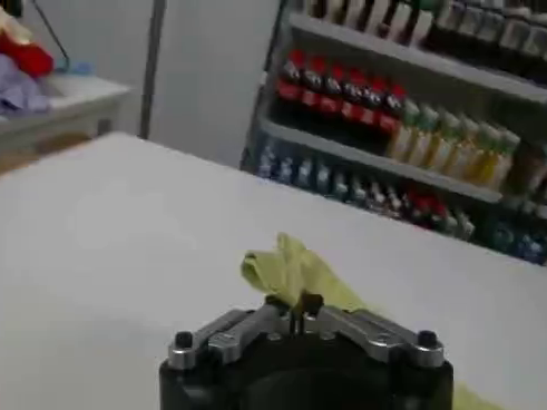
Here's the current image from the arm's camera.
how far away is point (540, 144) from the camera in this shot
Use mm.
~1210 mm.
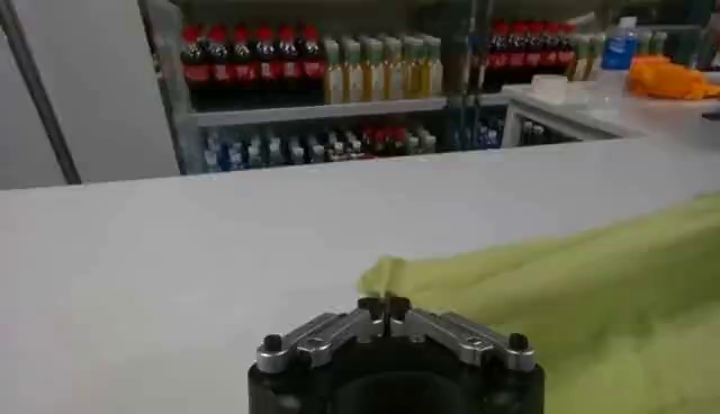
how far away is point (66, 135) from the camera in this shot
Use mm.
~1663 mm.
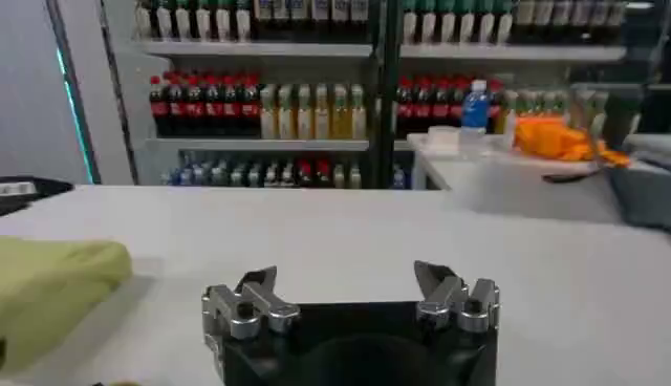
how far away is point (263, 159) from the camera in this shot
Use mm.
~1660 mm.
